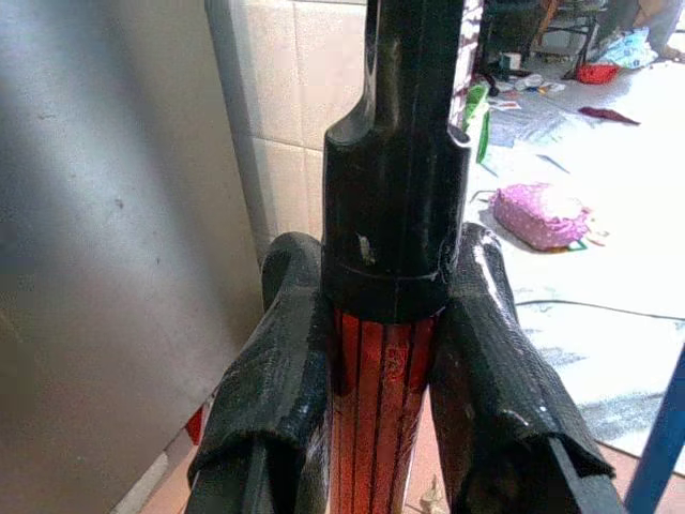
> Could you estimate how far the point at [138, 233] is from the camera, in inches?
Looks like 24 inches.
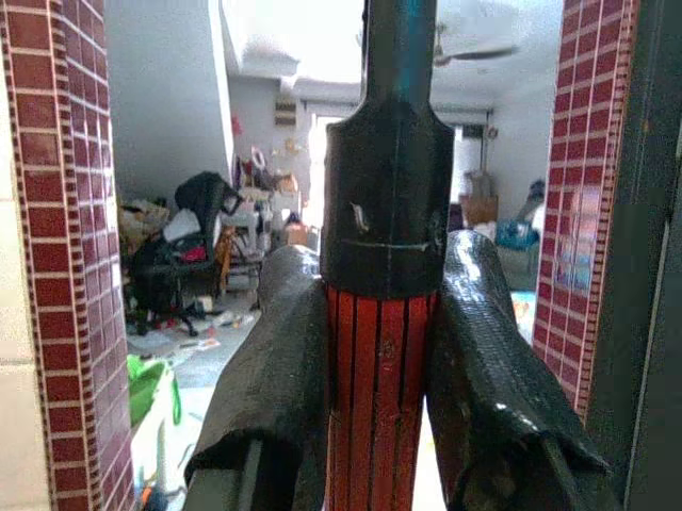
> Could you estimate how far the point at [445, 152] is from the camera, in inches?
Looks like 3 inches.
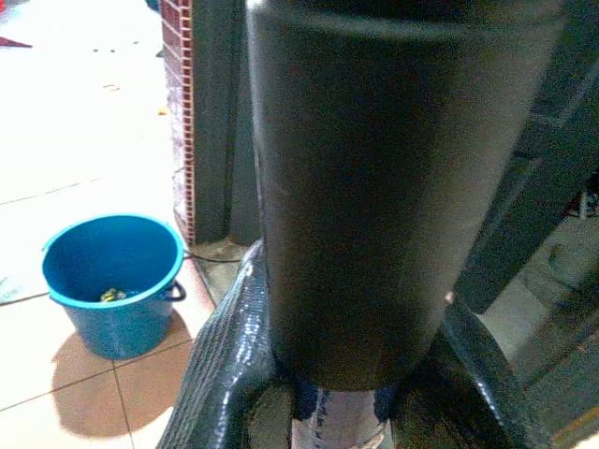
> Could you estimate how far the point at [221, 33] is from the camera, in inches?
Looks like 31 inches.
